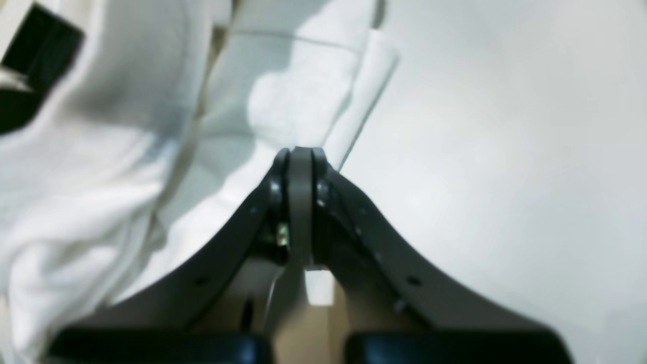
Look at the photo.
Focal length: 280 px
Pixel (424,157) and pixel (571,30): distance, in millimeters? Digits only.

77

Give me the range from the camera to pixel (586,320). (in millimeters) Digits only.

86

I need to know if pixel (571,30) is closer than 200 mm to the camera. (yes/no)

yes

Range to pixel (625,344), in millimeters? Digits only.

83

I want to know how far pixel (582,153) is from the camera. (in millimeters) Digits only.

97

